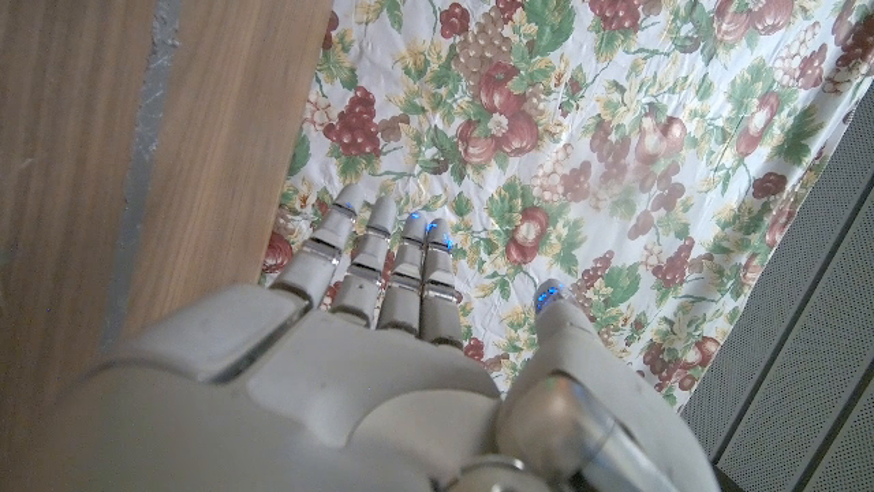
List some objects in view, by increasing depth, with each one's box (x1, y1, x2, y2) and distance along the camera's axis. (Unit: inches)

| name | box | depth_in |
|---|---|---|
| brown wooden panel | [124, 0, 330, 335] | 10.5 |
| floral tablecloth | [264, 0, 874, 410] | 19.9 |

